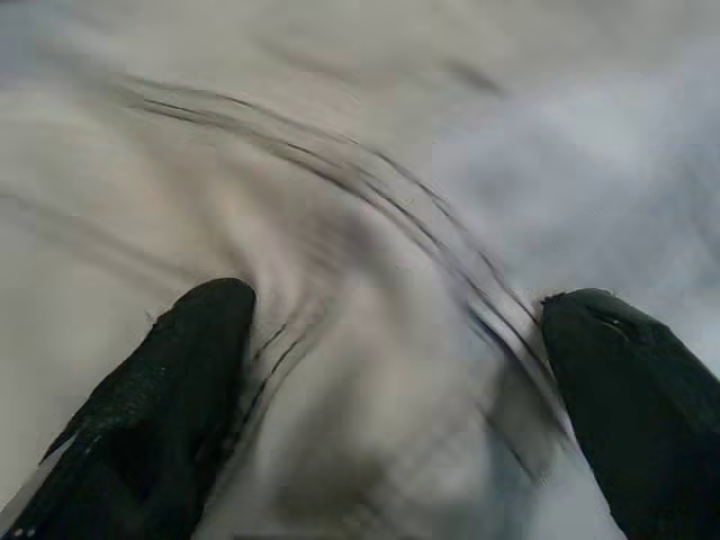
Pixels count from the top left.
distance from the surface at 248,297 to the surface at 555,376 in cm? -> 6.5
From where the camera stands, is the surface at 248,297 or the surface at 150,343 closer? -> surface at 150,343
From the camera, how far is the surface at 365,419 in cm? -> 8.6
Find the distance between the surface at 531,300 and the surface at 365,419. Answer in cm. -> 4.5
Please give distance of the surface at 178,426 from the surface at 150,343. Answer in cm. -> 1.4
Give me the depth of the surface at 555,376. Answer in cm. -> 9.0
